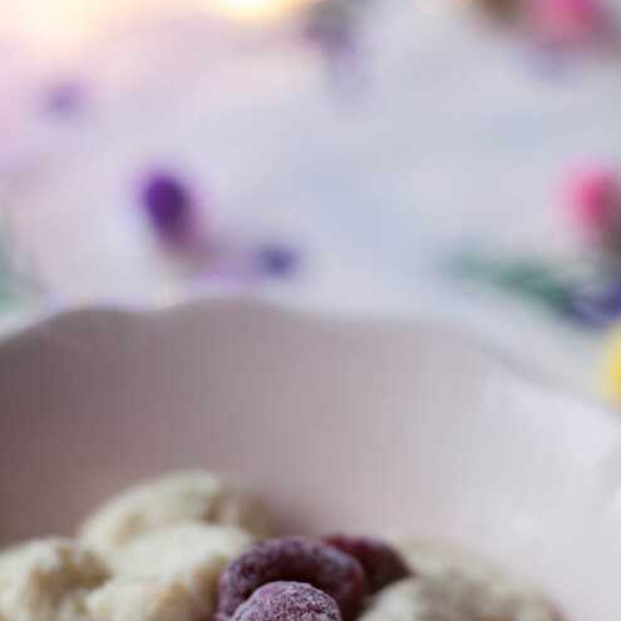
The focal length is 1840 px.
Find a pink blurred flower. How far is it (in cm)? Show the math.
Pixel: (595, 200)
Endpoints: (589, 167), (602, 238)
Size in pixels = √((602 − 589)² + (238 − 167)²) = 72 px
Actual size ≈ 1.6 cm
Distance = focal length × actual size ÷ size in pixels = 1840 × 1.6 ÷ 72 = 40.9 cm
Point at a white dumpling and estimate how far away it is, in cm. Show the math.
Pixel: (173, 508)
Endpoints: (83, 523), (259, 498)
Size in pixels = √((259 − 83)² + (523 − 498)²) = 178 px
Actual size ≈ 3.0 cm
Distance = focal length × actual size ÷ size in pixels = 1840 × 3.0 ÷ 178 = 31.0 cm
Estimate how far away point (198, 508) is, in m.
0.31
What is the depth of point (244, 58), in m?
0.46
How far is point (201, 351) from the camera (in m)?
0.33
